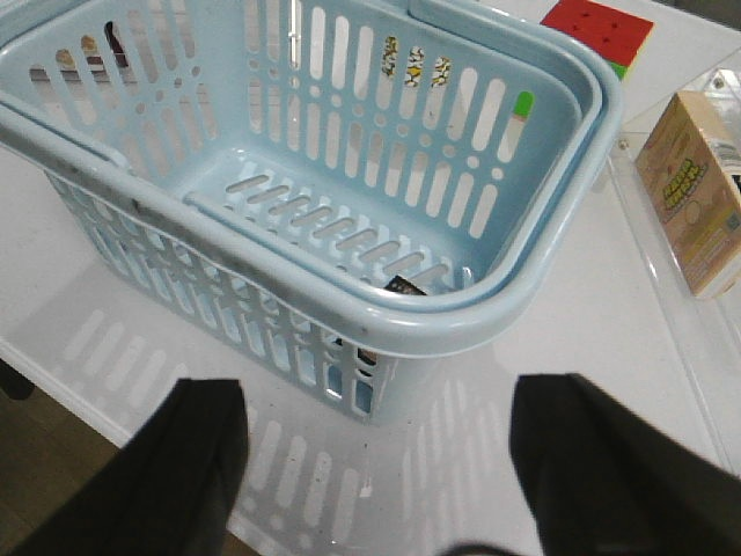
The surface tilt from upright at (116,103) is 1 degree.
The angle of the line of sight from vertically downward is 35 degrees.
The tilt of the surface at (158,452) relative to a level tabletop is 36 degrees.
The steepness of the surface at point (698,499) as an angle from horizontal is 43 degrees.
